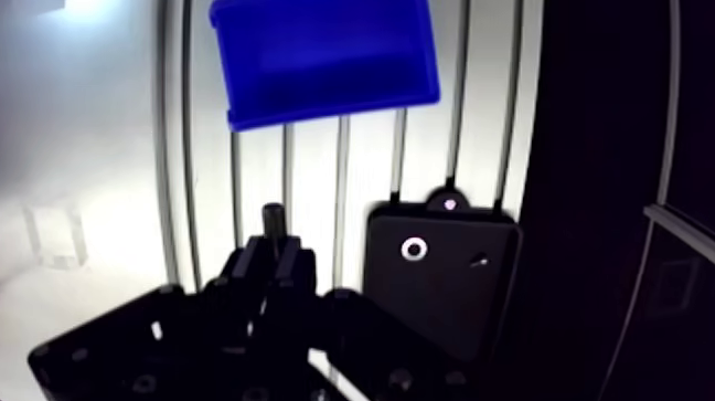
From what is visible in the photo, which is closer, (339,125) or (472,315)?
(339,125)

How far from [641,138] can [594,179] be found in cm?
25.7

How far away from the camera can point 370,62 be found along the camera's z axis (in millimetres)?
348

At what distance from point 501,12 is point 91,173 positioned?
1.407 ft

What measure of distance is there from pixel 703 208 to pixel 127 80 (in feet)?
5.431

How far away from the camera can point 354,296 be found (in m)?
0.127

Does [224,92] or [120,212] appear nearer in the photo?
[224,92]

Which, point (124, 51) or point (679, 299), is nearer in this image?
point (124, 51)

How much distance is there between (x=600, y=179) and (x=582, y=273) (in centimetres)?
38.2

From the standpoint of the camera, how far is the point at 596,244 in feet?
4.708

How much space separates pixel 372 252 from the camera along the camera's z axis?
401 mm

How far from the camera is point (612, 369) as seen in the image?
162.5cm

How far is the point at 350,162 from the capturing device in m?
0.381

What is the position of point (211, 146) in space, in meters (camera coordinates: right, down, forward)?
(-0.137, -0.051, 0.379)

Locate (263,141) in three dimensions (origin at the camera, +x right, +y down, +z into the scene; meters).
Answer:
(-0.086, -0.053, 0.377)

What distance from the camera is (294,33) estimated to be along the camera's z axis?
1.121ft

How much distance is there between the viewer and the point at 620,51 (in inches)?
47.37
